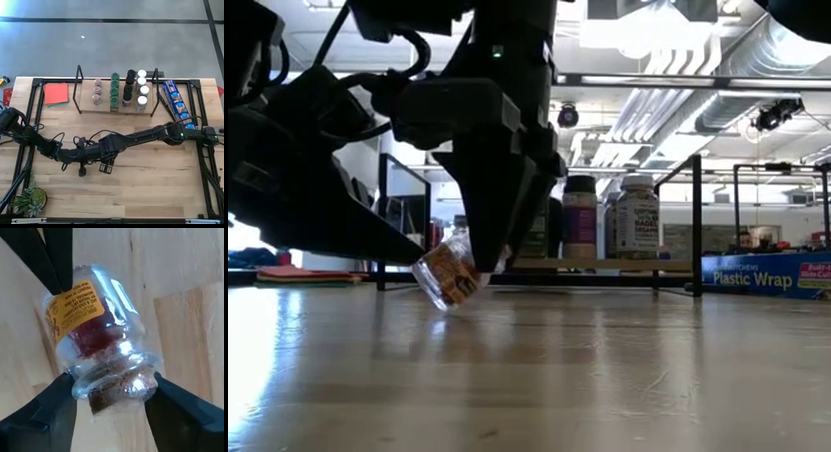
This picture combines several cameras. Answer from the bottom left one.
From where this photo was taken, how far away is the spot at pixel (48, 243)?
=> It's roughly 7.8 cm from the lens.
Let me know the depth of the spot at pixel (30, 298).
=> The camera is 12.6 cm from the spot at pixel (30, 298).
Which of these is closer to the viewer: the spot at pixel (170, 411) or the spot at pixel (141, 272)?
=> The closer one is the spot at pixel (170, 411).
